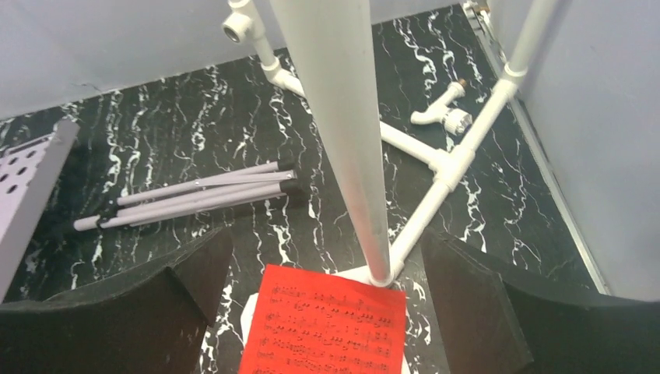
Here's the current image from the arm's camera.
> How far does the camera sit from the red page at x=323, y=328 (centimeters)?
around 45.5 cm
> Quick check: how far is the spot at pixel x=604, y=174 from the red page at x=323, y=328 (centimeters)?
around 40.2 cm
> Depth-wise, which is further back, the spot at pixel x=209, y=157 or the spot at pixel x=356, y=269?
the spot at pixel x=209, y=157
> Depth-wise, which is further back, the spot at pixel x=196, y=174 or the spot at pixel x=468, y=209?
the spot at pixel x=196, y=174
> Say whether the spot at pixel x=604, y=174 sits closer to the lens than the spot at pixel x=232, y=264 does.
yep
